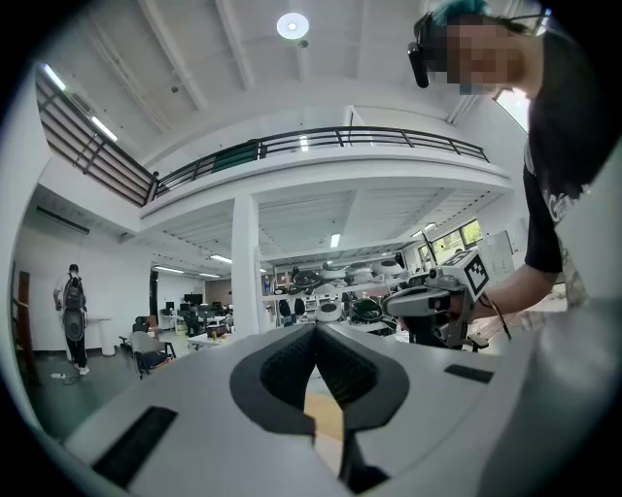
Input: What distance is the point at [352, 222] from the camera at?
a. 4.8 feet b. 2.4 feet c. 9.9 feet d. 20.5 feet
Output: c
Input: please estimate depth for the point at [436, 220]
a. 11.7 feet b. 5.6 feet c. 24.3 feet
Output: a
Input: Tell me how far into the scene the point at [408, 139] sits, measured from the camera.
a. 11.0 feet b. 6.2 feet
Output: b
Input: Measured from the camera, is the point at [213, 213] farther than the point at [359, 209]?
a. No b. Yes
Output: a
Input: In terms of distance to the camera, which is greater: the point at [247, 181] or the point at [373, 144]?
a. the point at [373, 144] b. the point at [247, 181]
Output: a
Input: Judging from the image, how far is the point at [408, 139] from the point at [436, 220]?
a. 9.3 feet b. 2.0 feet c. 5.6 feet d. 3.4 feet
Output: a
